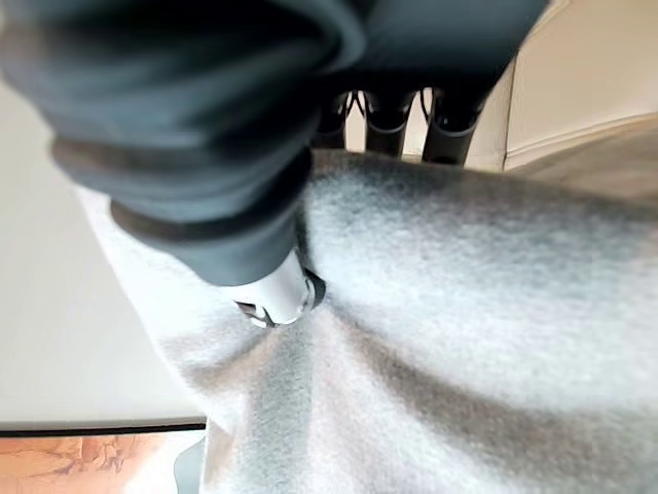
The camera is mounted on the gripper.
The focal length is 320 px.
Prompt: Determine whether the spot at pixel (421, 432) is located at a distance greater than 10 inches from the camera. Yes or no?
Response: No

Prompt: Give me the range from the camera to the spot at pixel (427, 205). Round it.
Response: Roughly 0.09 metres

